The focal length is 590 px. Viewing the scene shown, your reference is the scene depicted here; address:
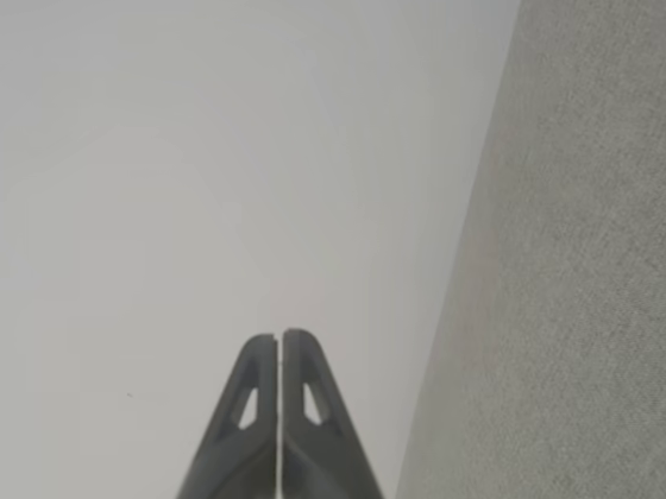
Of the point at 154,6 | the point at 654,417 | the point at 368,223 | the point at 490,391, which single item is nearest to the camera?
the point at 654,417

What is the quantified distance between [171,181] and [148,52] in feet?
0.360

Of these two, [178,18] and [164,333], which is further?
[164,333]

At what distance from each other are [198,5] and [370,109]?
166 millimetres

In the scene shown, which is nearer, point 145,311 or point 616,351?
point 616,351

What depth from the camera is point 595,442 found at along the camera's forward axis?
0.244 metres

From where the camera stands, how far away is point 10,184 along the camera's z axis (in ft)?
1.594

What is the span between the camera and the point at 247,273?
55.5 cm

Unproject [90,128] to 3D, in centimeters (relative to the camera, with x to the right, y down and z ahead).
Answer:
(-20.6, -10.3, 47.9)

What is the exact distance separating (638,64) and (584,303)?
96mm

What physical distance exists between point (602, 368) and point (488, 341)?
125 millimetres

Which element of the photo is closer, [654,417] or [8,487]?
[654,417]

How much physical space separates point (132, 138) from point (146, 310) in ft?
0.559

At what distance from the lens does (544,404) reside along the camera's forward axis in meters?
0.287

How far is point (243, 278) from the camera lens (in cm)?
55.6

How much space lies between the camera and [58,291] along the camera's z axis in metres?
0.533

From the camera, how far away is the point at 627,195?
0.232 m

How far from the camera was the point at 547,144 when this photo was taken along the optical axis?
0.984 feet

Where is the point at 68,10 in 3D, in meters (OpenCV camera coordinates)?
(-0.209, -0.191, 0.442)

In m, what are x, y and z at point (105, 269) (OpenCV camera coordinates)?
(-0.213, 0.018, 0.531)

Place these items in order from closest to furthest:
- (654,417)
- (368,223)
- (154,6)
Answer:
(654,417), (154,6), (368,223)

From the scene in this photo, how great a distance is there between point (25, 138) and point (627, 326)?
459mm

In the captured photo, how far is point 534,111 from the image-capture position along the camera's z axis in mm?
318
